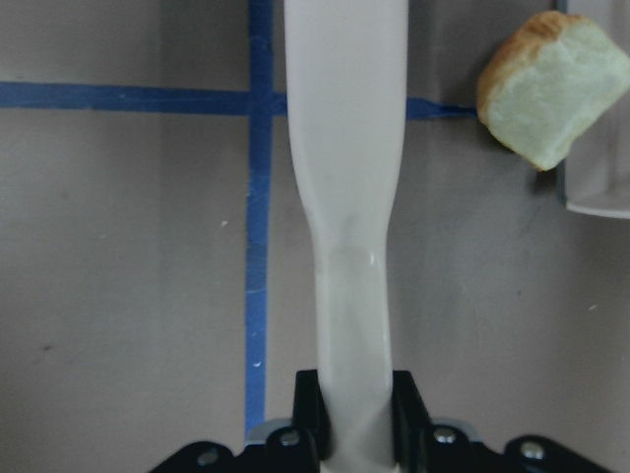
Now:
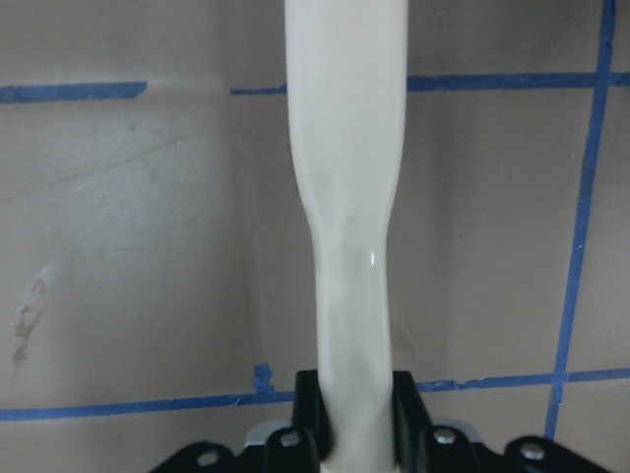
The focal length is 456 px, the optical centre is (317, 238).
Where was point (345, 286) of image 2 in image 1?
moved
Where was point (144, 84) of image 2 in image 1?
out of view
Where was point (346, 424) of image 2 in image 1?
moved
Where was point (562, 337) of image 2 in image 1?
out of view
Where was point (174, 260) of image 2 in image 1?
out of view
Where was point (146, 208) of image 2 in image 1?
out of view
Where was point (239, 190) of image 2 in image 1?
out of view
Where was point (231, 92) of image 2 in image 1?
out of view
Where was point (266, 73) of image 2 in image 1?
out of view
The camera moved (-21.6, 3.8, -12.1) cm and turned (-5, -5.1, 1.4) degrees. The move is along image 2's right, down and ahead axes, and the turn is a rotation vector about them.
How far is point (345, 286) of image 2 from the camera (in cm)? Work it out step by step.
Match in image 1: it moved, so can't triangulate
Depth by eye ≈ 14.1 cm
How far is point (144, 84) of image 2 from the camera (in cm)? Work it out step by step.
Match in image 1: out of view, so can't triangulate
Depth by eye ≈ 28.8 cm
